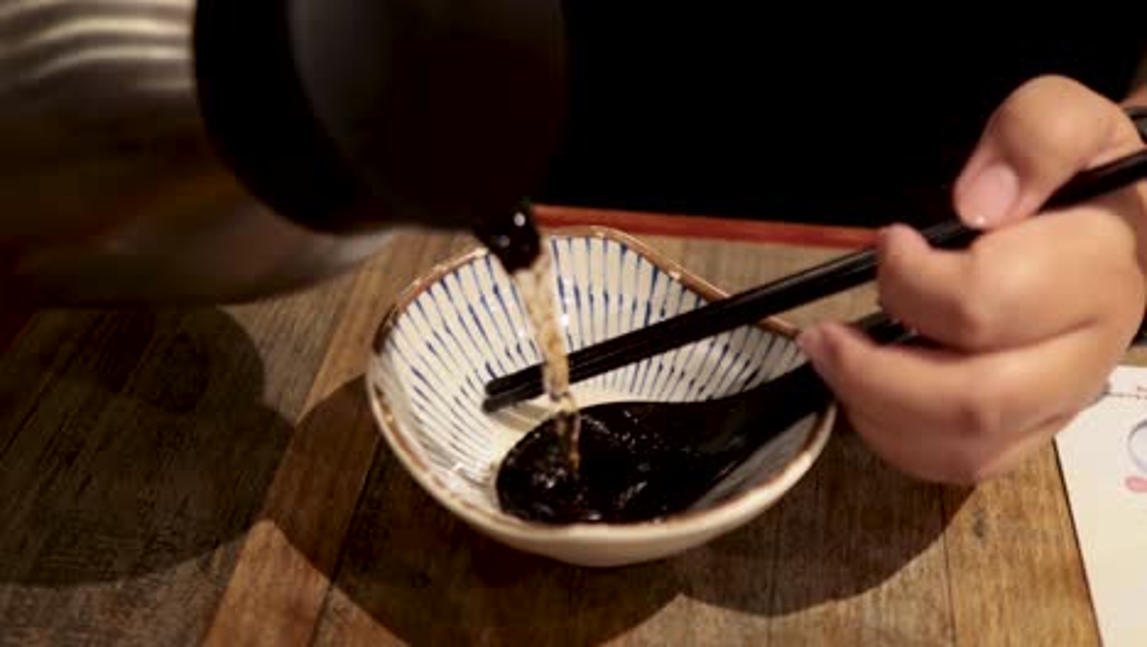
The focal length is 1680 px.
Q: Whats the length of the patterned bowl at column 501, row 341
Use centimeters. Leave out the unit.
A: 13.1
